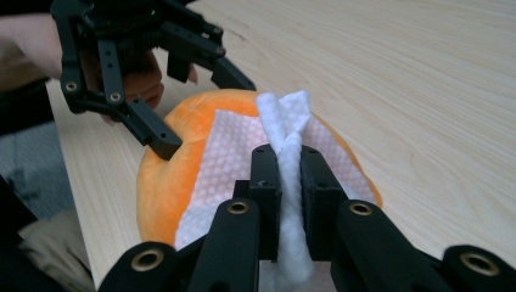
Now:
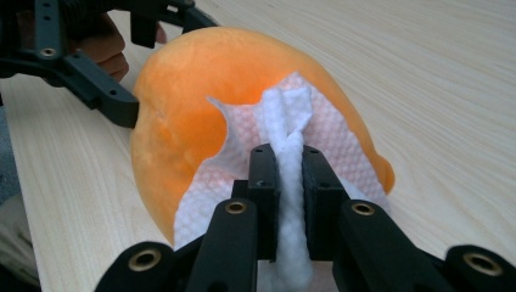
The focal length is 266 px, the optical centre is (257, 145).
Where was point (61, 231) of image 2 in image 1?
[114, 249]
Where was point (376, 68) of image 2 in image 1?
[415, 82]
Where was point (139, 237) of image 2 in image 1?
hidden
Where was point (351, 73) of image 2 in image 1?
[389, 88]
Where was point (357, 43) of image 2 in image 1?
[392, 57]
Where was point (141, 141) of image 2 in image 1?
moved
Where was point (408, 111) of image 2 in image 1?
[454, 125]
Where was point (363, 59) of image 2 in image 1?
[400, 73]
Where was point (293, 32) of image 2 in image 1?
[326, 48]
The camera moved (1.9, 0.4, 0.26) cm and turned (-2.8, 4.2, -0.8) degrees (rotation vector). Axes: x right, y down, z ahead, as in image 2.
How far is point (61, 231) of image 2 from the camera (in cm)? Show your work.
Match in image 1: (114, 249)
Lens distortion: small
Without the rotation = (114, 249) rotated by (2.8, -4.2, 0.8) degrees = (89, 236)
Disparity in x = 89 - 61 = 28 px
Pixels from centre = 89 - 257 = -168 px
Depth = (focal length * move right - pixels from centre * move ahead) / disparity = (266 * 1.9 - (-168) * 0.26) / 28 = (505.4 - (-43.68)) / 28 = 549.08 / 28 = 19.6 cm
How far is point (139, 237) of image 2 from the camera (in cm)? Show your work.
Match in image 1: hidden, so can't triangulate
Depth by eye ≈ 18.1 cm
